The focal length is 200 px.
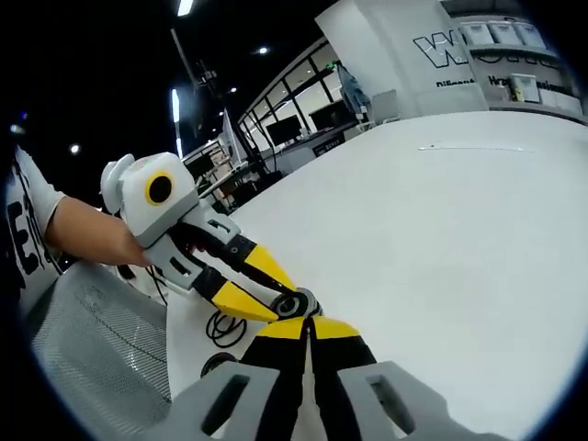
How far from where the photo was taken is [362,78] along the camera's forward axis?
5.820 ft

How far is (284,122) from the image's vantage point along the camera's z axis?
95.46 inches

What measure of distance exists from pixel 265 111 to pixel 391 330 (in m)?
5.104

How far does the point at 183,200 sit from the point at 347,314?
0.170 m

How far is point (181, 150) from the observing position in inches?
155.65

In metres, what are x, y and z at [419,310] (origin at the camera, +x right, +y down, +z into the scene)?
(0.077, 0.056, 0.103)

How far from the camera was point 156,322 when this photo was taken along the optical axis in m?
0.219

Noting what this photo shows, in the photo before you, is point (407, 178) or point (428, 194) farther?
point (407, 178)

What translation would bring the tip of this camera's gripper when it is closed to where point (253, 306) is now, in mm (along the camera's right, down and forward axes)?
(-39, -4, 0)

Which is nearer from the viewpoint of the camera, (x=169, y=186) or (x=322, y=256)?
(x=169, y=186)

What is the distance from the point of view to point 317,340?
3.02 inches

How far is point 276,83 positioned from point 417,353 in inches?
180.48

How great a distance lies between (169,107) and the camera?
2.358 metres

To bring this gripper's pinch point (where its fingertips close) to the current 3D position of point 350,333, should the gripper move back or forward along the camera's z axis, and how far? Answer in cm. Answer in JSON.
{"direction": "back", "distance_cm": 4.5}

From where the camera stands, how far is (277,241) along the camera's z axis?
28.7 cm

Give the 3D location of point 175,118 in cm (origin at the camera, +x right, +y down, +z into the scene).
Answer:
(-235.7, -198.1, 259.5)

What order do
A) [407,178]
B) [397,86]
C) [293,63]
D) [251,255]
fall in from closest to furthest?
[251,255] < [407,178] < [397,86] < [293,63]

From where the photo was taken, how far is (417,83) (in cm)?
143.2

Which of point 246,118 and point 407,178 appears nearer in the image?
point 407,178

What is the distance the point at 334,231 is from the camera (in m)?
0.237

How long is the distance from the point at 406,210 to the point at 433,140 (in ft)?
1.094

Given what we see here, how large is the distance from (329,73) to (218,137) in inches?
135.31

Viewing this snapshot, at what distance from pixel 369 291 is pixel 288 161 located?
2.416 meters

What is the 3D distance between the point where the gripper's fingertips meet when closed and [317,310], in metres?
0.010

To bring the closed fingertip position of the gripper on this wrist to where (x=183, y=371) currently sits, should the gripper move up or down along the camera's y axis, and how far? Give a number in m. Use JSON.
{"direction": "down", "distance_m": 0.090}

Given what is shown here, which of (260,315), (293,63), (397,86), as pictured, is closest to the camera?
(260,315)

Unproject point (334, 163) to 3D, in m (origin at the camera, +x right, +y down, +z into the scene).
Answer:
(0.093, -0.178, 0.538)
